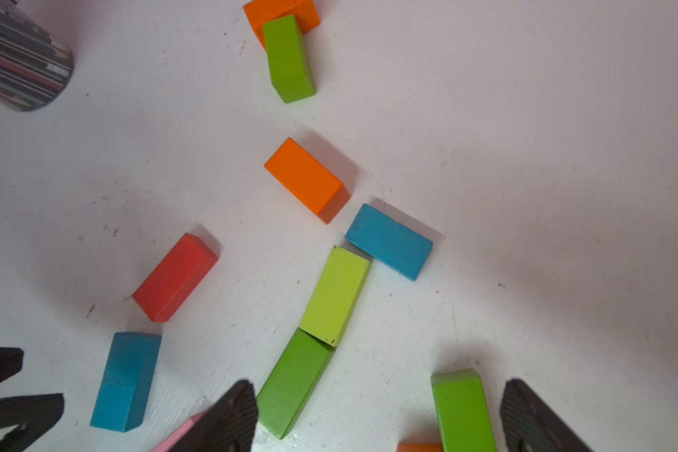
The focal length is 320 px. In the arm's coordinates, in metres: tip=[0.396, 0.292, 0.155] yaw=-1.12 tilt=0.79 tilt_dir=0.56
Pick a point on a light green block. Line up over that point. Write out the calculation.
Light green block: at (338, 287)
Spot straight below the gripper: (405, 358)
Error right in the image ~ -0.046 m
Error up in the image ~ 0.045 m
Image right, in the arm's axes = (cos(yaw), sin(yaw)) = (cos(-1.12), sin(-1.12)) = (0.436, -0.900)
Image up, in the arm's axes = (-sin(yaw), cos(yaw)) = (0.900, 0.436)
Move = error right * image right + error up * image up = -0.046 * (0.436, -0.900) + 0.045 * (0.900, 0.436) = (0.020, 0.061) m
New position = tip + move = (0.396, 0.292) + (0.020, 0.061) = (0.416, 0.353) m
Length of the move = sqrt(0.020**2 + 0.061**2) = 0.064 m
Lined up before the move (within 0.02 m)? 0.064 >= 0.02, so no
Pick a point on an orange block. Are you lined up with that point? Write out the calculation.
Orange block: at (288, 0)
Spot straight below the gripper: (405, 358)
Error right in the image ~ -0.099 m
Error up in the image ~ 0.278 m
Image right, in the arm's axes = (cos(yaw), sin(yaw)) = (cos(-1.12), sin(-1.12)) = (0.436, -0.900)
Image up, in the arm's axes = (-sin(yaw), cos(yaw)) = (0.900, 0.436)
Move = error right * image right + error up * image up = -0.099 * (0.436, -0.900) + 0.278 * (0.900, 0.436) = (0.207, 0.210) m
New position = tip + move = (0.396, 0.292) + (0.207, 0.210) = (0.603, 0.502) m
Length of the move = sqrt(0.207**2 + 0.210**2) = 0.295 m
Lined up (within 0.02 m)? 0.295 >= 0.02, so no
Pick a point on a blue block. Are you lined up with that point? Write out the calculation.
Blue block: at (122, 392)
Spot straight below the gripper: (405, 358)
Error right in the image ~ -0.201 m
Error up in the image ~ -0.024 m
Image right, in the arm's axes = (cos(yaw), sin(yaw)) = (cos(-1.12), sin(-1.12)) = (0.436, -0.900)
Image up, in the arm's axes = (-sin(yaw), cos(yaw)) = (0.900, 0.436)
Move = error right * image right + error up * image up = -0.201 * (0.436, -0.900) + (-0.024) * (0.900, 0.436) = (-0.109, 0.170) m
New position = tip + move = (0.396, 0.292) + (-0.109, 0.170) = (0.287, 0.462) m
Length of the move = sqrt((-0.109)**2 + 0.170**2) = 0.202 m
Lined up (within 0.02 m)? 0.202 >= 0.02, so no
